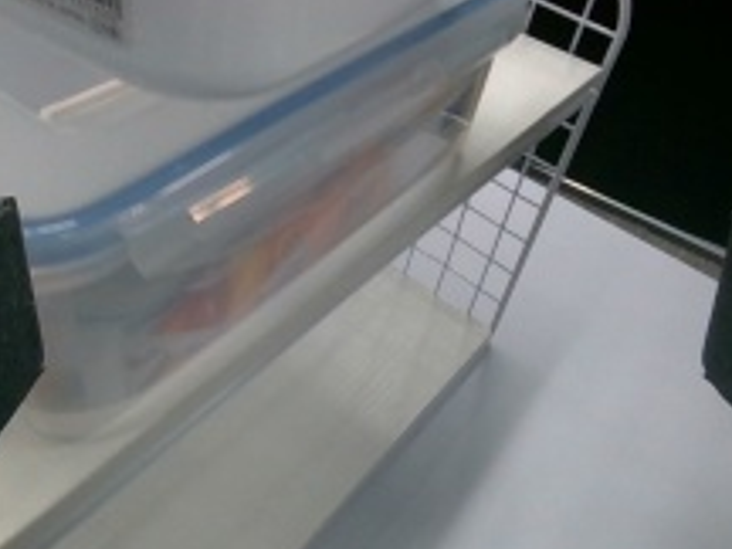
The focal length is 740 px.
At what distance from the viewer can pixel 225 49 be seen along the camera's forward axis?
0.439 feet

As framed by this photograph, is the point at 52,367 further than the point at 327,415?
No

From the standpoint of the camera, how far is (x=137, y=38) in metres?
0.129

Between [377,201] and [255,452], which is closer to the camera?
[377,201]

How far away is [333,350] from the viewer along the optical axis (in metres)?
0.437

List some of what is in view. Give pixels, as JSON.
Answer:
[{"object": "white wire shelf", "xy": [530, 208]}]

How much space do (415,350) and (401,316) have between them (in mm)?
27

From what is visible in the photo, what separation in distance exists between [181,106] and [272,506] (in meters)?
0.261

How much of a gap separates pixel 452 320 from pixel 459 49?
0.936 ft

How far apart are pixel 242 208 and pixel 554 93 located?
209 millimetres

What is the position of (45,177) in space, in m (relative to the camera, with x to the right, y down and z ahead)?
(-0.055, -0.017, 0.123)

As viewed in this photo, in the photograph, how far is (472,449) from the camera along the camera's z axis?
1.396 feet

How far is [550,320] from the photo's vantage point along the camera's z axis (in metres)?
0.509

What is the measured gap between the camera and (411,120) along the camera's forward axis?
205 millimetres

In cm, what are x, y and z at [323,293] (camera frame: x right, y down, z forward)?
(-1.3, 0.5, 21.5)

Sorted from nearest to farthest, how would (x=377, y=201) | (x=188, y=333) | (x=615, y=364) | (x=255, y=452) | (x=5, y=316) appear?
(x=5, y=316) → (x=188, y=333) → (x=377, y=201) → (x=255, y=452) → (x=615, y=364)

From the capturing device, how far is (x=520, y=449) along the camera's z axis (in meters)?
0.431

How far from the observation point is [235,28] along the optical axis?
0.432 ft
